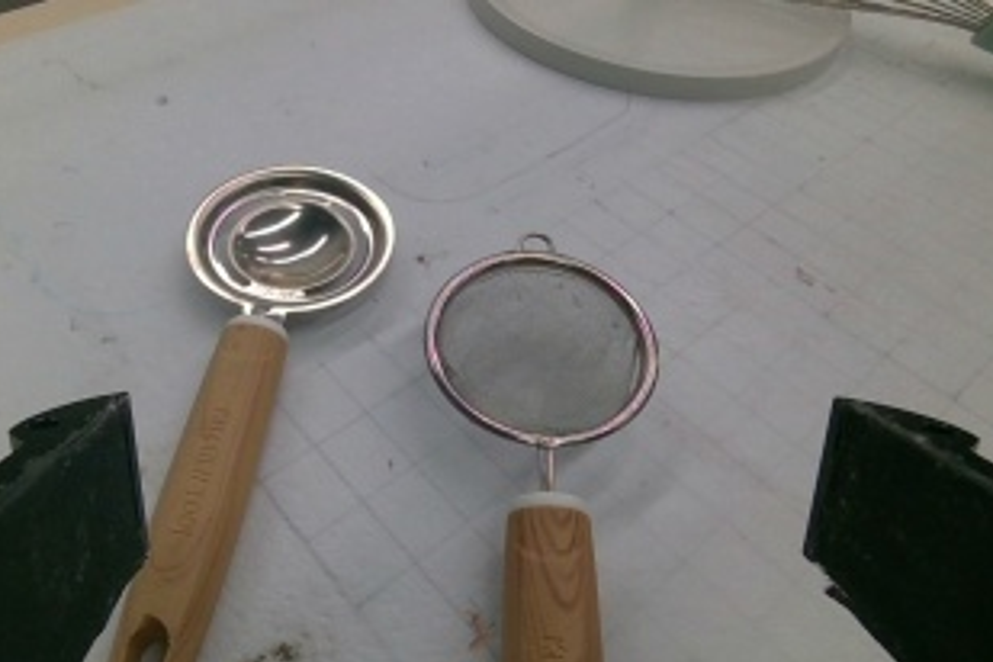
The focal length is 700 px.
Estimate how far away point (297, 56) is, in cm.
34.5
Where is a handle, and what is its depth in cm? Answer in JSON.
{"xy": [554, 647], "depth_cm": 15.5}
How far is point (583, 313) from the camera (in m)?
0.249
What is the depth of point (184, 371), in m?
0.227
